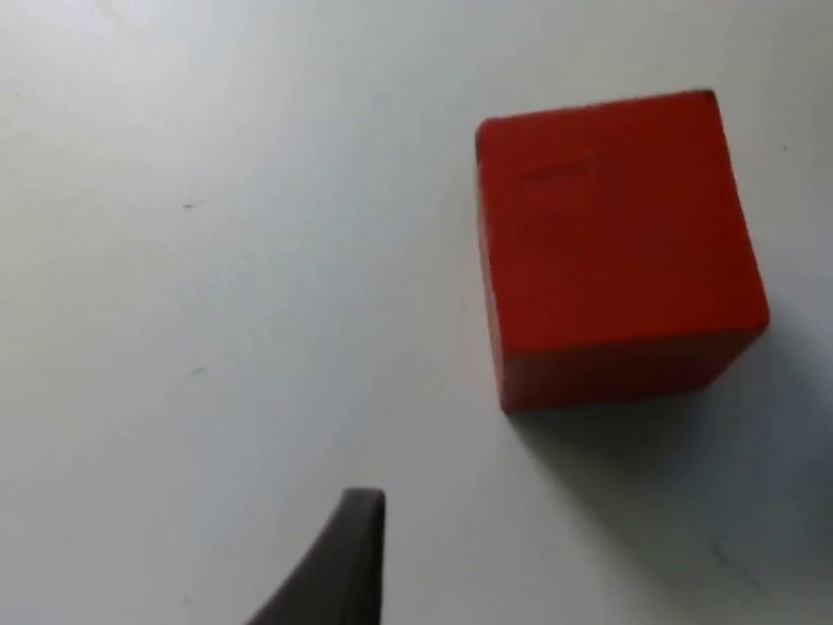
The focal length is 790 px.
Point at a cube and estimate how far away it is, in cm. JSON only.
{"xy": [612, 249], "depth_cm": 14.9}
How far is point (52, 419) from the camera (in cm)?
20.3
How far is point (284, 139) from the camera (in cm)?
22.3
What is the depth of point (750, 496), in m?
0.18
